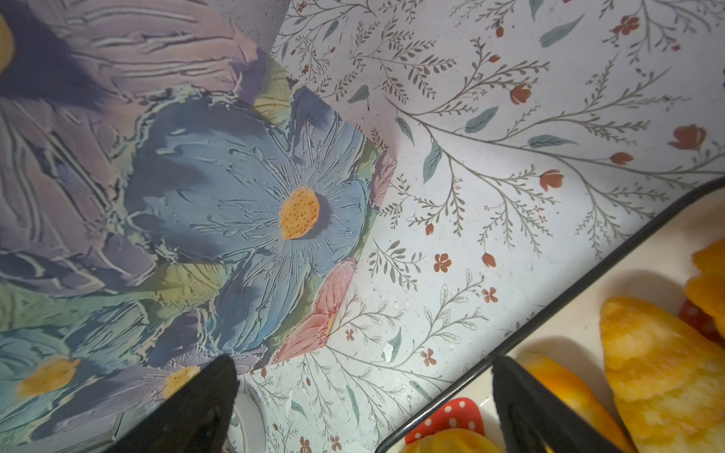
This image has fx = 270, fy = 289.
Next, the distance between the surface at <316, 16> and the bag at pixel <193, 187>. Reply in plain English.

36.8 cm

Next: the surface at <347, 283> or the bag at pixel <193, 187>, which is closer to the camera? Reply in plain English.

The bag at pixel <193, 187>, by the look of it.

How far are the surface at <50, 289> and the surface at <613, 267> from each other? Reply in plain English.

About 28.7 cm apart.

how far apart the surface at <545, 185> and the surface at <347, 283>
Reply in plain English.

About 20.2 cm apart.

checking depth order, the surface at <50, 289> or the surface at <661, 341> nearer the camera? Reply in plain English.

The surface at <50, 289>, it seems.

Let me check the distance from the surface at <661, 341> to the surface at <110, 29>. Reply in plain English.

roughly 27.7 cm

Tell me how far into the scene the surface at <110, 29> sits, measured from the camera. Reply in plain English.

Looks like 9.1 cm.

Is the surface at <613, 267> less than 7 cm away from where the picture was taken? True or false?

false

